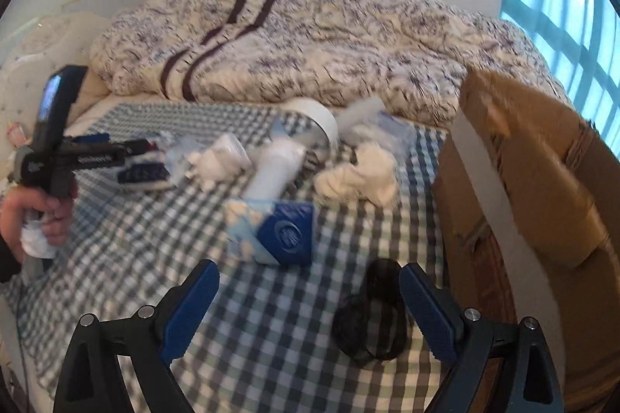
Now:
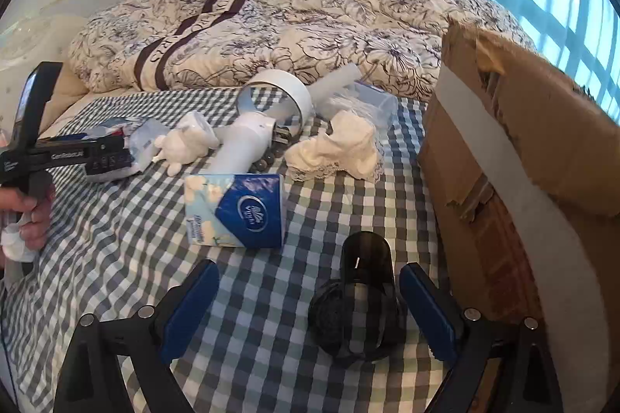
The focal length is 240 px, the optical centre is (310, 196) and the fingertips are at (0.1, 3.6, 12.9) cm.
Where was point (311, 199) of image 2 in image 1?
[336, 222]
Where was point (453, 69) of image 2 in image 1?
[468, 115]
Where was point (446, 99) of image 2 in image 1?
[460, 144]
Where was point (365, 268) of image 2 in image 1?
[381, 286]
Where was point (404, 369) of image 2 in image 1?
[408, 371]
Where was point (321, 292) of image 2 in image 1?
[344, 304]
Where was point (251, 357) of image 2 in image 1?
[281, 357]
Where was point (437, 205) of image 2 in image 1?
[445, 233]
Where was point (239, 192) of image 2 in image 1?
[278, 218]
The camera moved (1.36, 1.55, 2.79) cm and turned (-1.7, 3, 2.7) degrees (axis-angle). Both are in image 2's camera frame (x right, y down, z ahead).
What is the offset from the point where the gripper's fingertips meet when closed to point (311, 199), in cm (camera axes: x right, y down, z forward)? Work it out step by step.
Match in image 1: (336, 222)
Lens distortion: small
With the camera's turn undone = (336, 222) rotated by (1.7, -3, -2.7) degrees = (324, 214)
Disparity in y = 214 - 199 = 15 px
Pixels from centre = 214 - 196 = 18 px
Depth = (focal length * move down - pixels from centre * move ahead) / disparity = (240 * 1.55 - 18 * 2.79) / 15 = (372 - 50.22) / 15 = 321.78 / 15 = 21.5 cm
Right of the camera = (x - centre x) * depth / focal length = (311 - 310) * 21.5 / 240 = 0.1 cm
Down from the camera = (y - centre y) * depth / focal length = (199 - 196) * 21.5 / 240 = 0.3 cm
Offset = (right, down, depth) - fingertips = (0.1, 0.3, 21.5) - (0.1, 3.6, 12.9) = (0.0, -3.3, 8.6) cm
Between the fingers? no
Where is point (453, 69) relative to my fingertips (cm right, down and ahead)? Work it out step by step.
Match in image 1: (468, 115)
Lens distortion: too large to triangulate
Estimated depth: about 12.7 cm
Right of the camera: about 9.9 cm
Down from the camera: about -8.8 cm
Offset = (right, down, depth) - fingertips = (9.9, -8.8, 12.7) - (0.1, 3.6, 12.9) = (9.8, -12.4, -0.2) cm
Between the fingers? no
